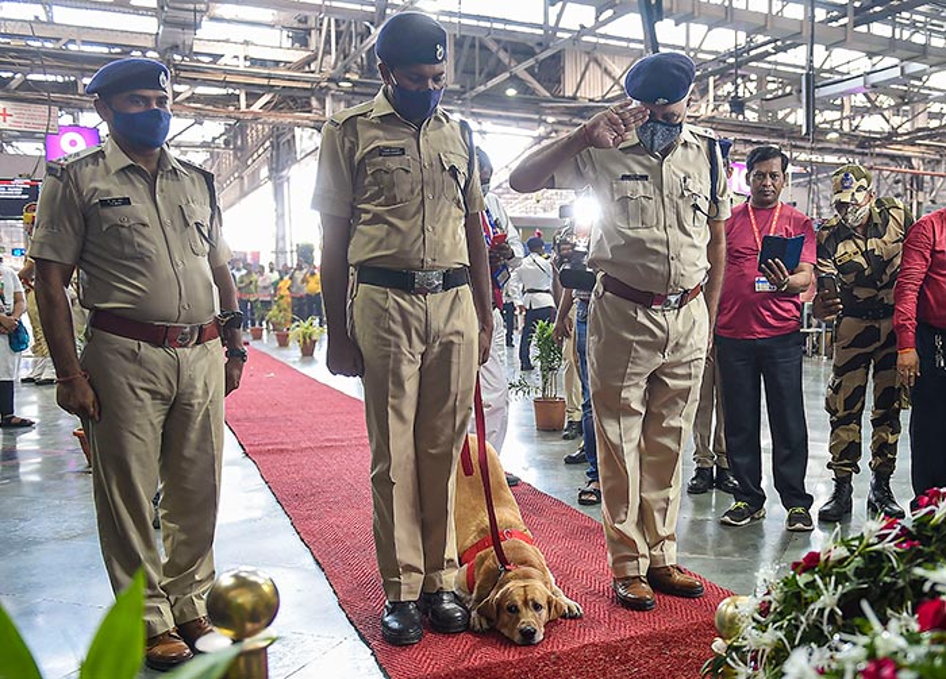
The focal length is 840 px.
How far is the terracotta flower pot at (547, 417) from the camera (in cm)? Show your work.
Endpoints: (549, 397), (549, 432)
Real size: about 25.8 cm
Size in pixels = 432 - 397 = 35 px
Distance = focal length * real size / size in pixels = 840 * 25.8 / 35 = 619.2 cm
